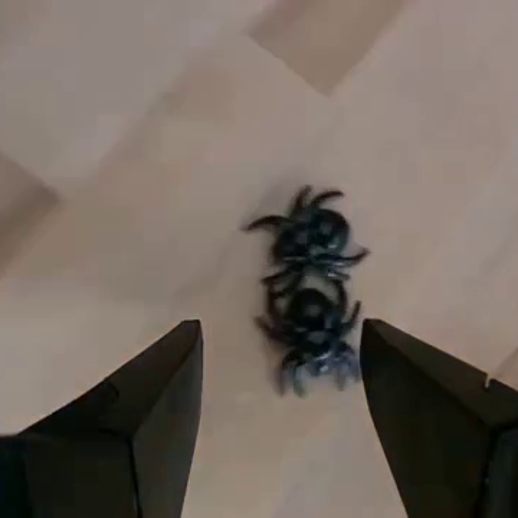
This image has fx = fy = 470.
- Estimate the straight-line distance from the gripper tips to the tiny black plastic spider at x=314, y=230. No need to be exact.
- 3 centimetres
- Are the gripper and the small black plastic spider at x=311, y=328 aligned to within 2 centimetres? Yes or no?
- yes
